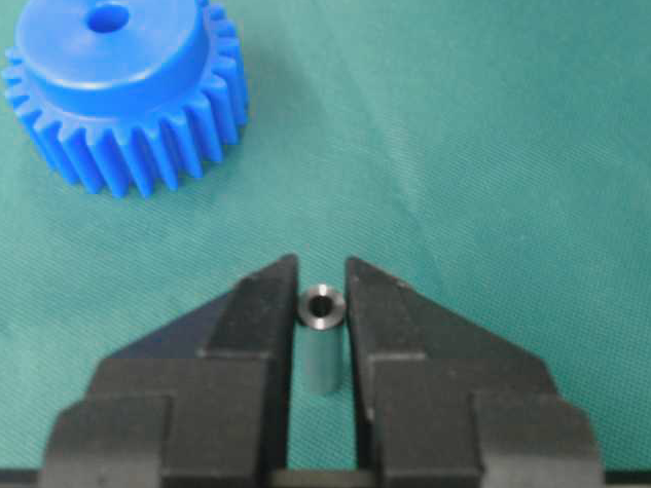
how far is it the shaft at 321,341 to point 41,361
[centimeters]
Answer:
It comes to 10.1 centimetres.
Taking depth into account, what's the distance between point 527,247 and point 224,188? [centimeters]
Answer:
About 10.4 centimetres.
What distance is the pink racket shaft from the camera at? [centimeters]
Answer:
I can't find the pink racket shaft in this picture.
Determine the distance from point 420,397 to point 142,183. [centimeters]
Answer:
It's about 16.2 centimetres.
